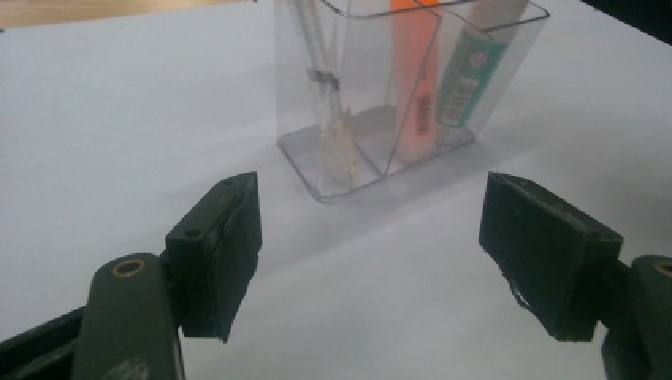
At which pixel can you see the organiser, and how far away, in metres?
(317, 170), 0.187 metres

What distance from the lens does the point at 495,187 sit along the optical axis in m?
0.095

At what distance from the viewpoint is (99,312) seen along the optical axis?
0.054 m

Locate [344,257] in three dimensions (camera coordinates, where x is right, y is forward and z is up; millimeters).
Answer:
(4, 170, -33)

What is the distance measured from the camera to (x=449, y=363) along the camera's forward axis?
0.143 meters

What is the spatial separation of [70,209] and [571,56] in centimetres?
43.9

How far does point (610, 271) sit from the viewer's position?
0.219 feet

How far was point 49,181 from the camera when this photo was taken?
179 millimetres

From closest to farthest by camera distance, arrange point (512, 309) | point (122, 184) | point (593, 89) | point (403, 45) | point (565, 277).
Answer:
1. point (565, 277)
2. point (403, 45)
3. point (512, 309)
4. point (122, 184)
5. point (593, 89)

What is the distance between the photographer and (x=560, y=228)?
0.238 ft

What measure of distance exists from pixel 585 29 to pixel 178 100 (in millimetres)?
452

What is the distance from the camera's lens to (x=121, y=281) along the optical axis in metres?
0.062

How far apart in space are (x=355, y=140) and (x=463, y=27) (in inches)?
2.65

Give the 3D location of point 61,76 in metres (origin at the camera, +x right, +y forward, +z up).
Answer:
(-0.190, 0.235, 0.078)

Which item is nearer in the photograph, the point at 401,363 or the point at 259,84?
the point at 401,363

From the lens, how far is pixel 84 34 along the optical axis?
27.1 centimetres

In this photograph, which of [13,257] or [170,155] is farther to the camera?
[170,155]

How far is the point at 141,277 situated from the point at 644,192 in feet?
0.951
